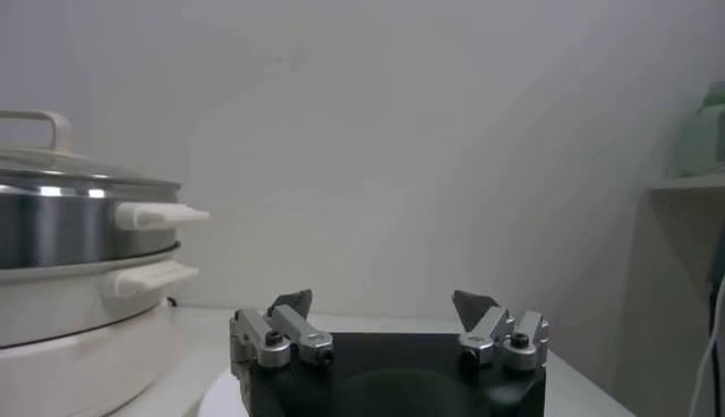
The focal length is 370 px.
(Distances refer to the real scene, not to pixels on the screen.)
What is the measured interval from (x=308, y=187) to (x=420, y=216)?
219 mm

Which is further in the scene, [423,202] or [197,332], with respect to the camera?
[423,202]

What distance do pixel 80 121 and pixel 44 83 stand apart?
0.302ft

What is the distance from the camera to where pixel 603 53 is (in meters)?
0.71

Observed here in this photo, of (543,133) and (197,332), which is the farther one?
(543,133)

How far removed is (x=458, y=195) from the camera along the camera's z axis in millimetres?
708

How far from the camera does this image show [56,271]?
0.946 ft

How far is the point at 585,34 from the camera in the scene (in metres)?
0.70

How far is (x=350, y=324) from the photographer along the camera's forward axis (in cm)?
65.6

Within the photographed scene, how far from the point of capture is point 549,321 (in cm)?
73.5

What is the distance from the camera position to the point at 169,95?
2.218 ft

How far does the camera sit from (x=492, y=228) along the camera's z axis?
0.72 m

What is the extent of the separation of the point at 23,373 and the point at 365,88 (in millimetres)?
595

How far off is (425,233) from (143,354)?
487 millimetres

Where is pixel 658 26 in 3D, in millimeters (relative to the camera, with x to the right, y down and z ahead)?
(563, -353, 710)

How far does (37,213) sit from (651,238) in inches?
37.13

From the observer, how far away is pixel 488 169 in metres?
0.71

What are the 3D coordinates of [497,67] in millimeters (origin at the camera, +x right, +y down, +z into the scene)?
(247, -269, 697)

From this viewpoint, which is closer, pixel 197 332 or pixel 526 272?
pixel 197 332

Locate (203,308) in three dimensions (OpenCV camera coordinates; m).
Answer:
(-0.303, 0.182, 0.684)

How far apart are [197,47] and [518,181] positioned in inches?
25.58
